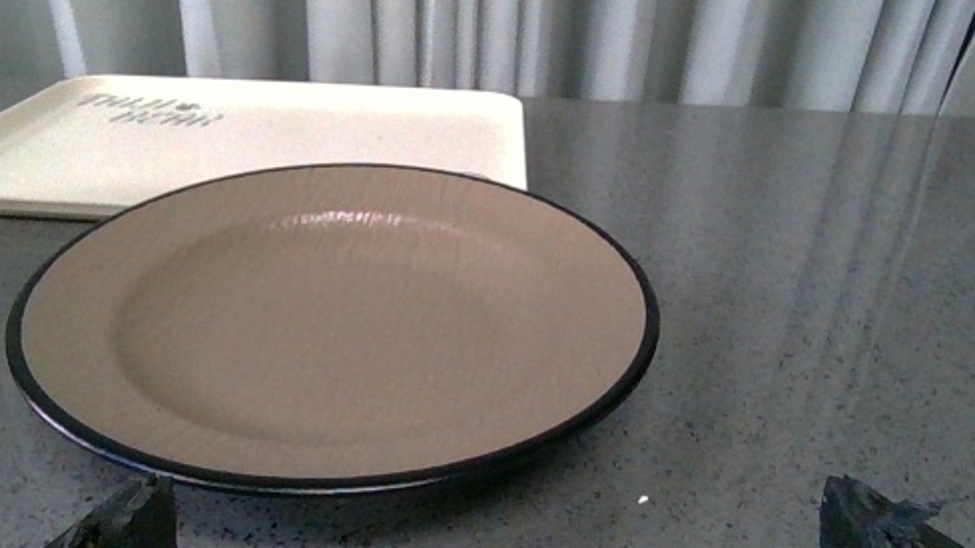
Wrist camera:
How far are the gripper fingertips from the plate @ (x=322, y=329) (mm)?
215

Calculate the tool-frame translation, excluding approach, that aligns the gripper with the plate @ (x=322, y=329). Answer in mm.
left by 46 / down by 89

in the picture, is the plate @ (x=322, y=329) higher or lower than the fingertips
higher

